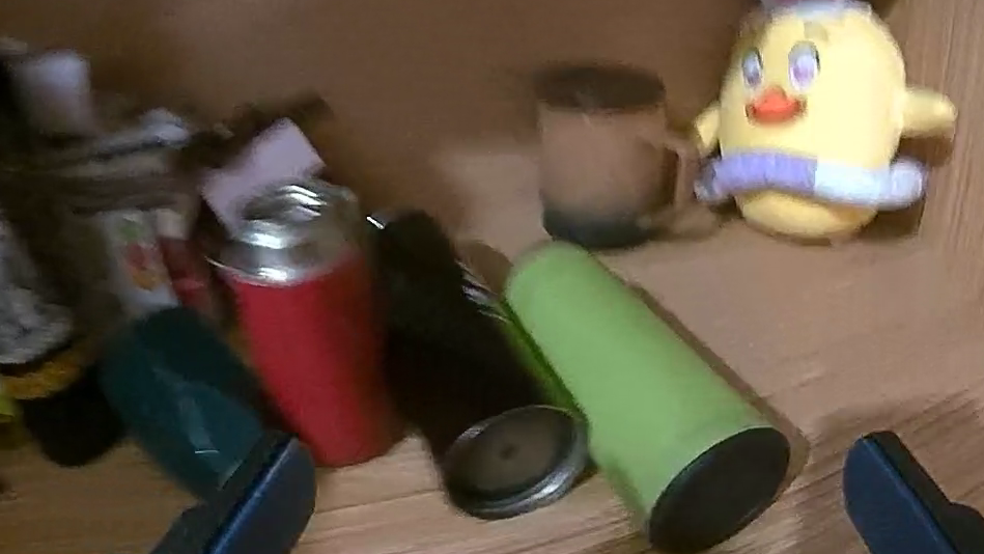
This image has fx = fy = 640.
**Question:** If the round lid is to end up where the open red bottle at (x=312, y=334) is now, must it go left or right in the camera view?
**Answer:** left

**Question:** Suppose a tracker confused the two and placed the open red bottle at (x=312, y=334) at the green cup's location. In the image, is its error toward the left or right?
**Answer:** right

